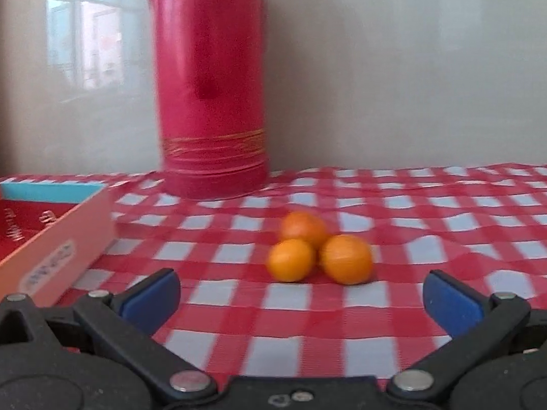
Q1. Would one of the oranges make it through a 21 mm-wide passage?
A1. Nope

Q2. Say the depth of the oranges. Measure in millimetres.
A2. 266 mm

